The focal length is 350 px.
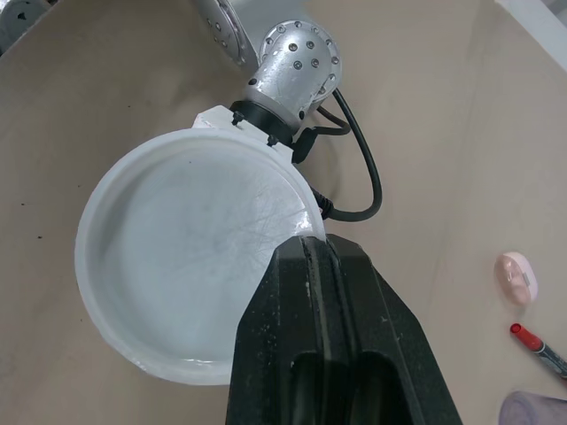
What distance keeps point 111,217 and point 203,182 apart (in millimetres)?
26

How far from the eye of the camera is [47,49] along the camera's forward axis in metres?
0.235

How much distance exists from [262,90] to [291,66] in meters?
0.025

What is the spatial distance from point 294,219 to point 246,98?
0.462 ft

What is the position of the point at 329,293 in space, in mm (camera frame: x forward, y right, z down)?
(66, 9, 15)

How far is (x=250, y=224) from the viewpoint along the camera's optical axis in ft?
0.341

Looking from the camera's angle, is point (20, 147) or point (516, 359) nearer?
point (20, 147)

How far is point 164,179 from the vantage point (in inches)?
3.84

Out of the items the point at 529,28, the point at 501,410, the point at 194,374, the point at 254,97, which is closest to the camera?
the point at 194,374

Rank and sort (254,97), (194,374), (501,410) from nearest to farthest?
1. (194,374)
2. (254,97)
3. (501,410)

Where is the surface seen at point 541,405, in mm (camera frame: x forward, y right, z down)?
(338, 253, 188)

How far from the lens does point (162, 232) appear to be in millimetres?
99

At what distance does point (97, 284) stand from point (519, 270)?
0.428 metres

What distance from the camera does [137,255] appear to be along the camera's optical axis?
0.096 m

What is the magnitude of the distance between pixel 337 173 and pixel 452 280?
0.546 feet

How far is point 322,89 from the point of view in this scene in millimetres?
231

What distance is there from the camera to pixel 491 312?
0.372 meters

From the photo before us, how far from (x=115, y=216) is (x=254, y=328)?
5.4cm

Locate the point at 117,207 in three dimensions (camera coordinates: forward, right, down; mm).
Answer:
(92, -45, -2)

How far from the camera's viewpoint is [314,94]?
0.227m

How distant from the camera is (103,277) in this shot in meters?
0.090

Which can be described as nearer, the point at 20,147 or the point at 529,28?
the point at 20,147

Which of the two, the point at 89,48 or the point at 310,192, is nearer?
the point at 310,192
